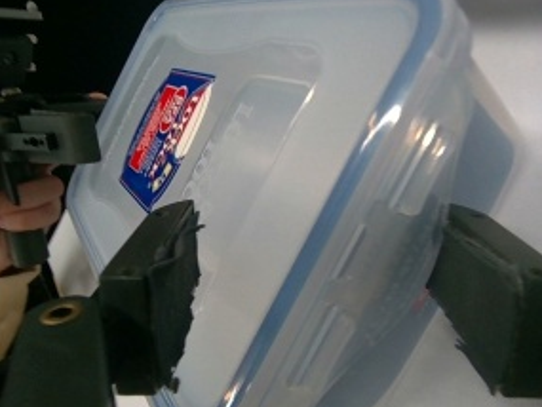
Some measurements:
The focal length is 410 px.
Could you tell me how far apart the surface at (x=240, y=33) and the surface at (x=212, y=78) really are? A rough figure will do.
2 cm

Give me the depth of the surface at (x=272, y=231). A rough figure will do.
10 cm

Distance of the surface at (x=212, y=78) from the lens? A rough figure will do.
14 cm

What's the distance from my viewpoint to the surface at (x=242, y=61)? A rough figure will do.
13 cm

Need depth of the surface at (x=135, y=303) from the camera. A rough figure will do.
7 cm

